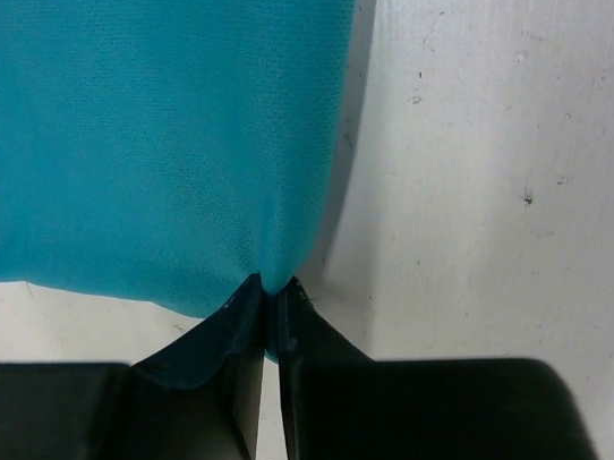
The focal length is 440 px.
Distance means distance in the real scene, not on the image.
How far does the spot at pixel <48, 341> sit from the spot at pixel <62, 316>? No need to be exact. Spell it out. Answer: three centimetres
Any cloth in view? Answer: yes
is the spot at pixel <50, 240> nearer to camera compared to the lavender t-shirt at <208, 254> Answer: can't see any lavender t-shirt
